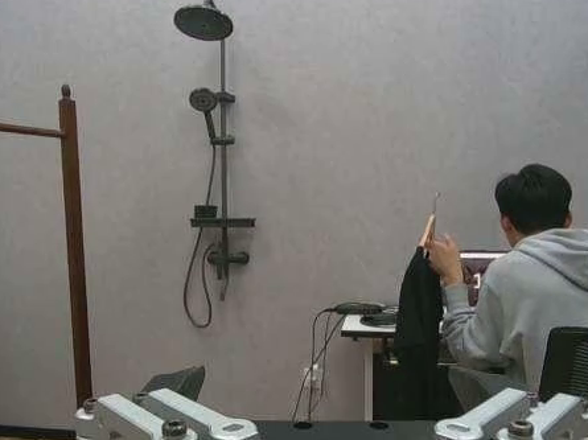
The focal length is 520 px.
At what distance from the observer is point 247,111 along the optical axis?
2.42 m

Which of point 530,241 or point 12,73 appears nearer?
point 530,241

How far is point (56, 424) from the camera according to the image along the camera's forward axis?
103.62 inches

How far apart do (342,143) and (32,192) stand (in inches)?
61.81

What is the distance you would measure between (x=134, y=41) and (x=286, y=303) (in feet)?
4.68

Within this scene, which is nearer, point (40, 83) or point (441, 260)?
point (441, 260)

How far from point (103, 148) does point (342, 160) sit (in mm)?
1162

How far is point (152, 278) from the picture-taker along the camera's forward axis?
99.30 inches

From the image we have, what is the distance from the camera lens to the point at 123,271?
8.361 feet

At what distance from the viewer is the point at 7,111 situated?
8.667 ft

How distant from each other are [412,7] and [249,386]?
73.81 inches

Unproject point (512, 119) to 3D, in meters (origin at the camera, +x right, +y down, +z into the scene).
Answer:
(0.932, -0.427, 2.223)

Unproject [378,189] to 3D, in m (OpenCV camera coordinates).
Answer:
(0.379, -0.133, 2.327)

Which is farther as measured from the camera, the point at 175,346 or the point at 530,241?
the point at 175,346

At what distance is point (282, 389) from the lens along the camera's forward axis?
2.42m

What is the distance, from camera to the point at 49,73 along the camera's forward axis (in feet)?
8.52

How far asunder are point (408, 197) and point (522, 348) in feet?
3.93

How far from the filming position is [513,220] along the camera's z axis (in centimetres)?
131.4

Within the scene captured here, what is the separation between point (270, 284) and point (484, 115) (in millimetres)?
1209

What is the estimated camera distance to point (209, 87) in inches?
96.60

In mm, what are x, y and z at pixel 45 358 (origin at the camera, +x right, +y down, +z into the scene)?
(-1279, 716, 2635)
